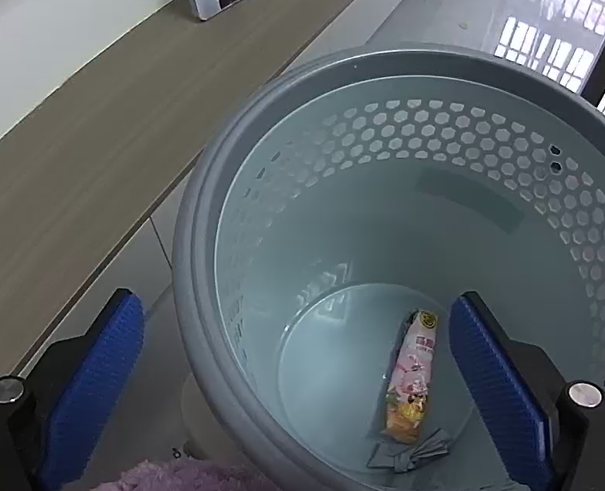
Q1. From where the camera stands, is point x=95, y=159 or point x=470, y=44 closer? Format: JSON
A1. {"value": "point x=95, y=159"}

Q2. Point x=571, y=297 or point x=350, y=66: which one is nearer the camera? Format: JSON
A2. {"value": "point x=350, y=66"}

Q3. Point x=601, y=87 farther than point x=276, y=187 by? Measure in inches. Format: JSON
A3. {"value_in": 24.6}

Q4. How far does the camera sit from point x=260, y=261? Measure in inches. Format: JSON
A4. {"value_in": 11.4}

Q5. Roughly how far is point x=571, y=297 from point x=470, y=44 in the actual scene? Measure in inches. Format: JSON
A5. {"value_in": 55.0}

